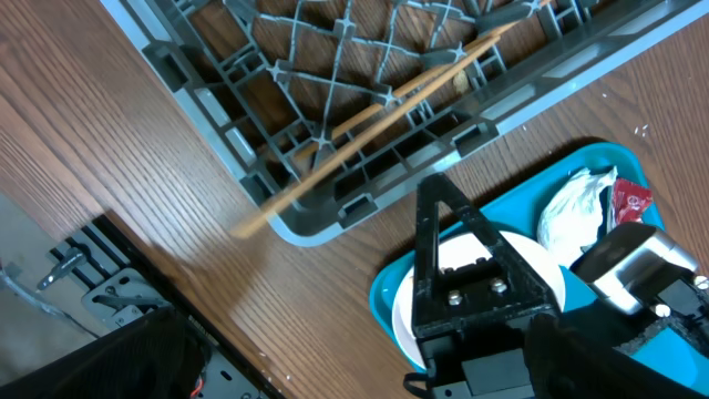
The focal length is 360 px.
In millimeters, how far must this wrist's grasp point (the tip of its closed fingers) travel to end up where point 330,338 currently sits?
340

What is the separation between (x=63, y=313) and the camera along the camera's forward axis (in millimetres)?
376

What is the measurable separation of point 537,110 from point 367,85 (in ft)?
0.467

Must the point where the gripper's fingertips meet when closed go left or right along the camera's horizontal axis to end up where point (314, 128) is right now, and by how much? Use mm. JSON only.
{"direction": "left", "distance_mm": 36}

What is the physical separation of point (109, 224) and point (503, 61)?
39.7 centimetres

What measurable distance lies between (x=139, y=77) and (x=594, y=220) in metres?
0.440

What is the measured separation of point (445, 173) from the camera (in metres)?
0.354

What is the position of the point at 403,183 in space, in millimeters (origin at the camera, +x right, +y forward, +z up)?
(33, 248, 12)

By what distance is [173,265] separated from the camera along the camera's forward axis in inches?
14.54

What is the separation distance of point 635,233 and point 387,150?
19.4 cm

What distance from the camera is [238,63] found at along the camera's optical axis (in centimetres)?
29.8

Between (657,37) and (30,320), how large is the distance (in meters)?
0.619

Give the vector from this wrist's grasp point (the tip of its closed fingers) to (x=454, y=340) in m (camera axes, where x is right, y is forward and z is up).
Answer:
(0.047, 0.070, -0.031)

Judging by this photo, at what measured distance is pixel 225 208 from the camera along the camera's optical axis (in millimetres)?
353

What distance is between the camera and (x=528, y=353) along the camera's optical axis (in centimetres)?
9.4

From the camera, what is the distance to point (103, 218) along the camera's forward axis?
0.346m

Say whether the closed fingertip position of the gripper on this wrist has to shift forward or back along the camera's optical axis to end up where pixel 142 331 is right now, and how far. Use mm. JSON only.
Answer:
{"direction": "back", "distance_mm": 17}

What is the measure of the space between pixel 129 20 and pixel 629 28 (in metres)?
0.324

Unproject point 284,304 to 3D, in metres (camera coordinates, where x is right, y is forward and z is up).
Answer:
(-0.078, 0.392, -0.113)

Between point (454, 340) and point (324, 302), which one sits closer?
point (454, 340)

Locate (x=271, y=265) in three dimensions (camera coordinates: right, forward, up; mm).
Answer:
(-87, 376, -68)

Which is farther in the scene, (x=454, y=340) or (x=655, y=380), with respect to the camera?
(x=454, y=340)

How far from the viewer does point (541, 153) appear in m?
0.353

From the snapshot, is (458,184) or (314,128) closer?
(314,128)

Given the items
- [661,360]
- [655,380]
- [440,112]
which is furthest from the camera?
[661,360]

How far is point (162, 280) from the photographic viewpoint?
37.4 centimetres

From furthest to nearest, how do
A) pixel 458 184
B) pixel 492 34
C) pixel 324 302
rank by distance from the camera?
pixel 324 302
pixel 458 184
pixel 492 34
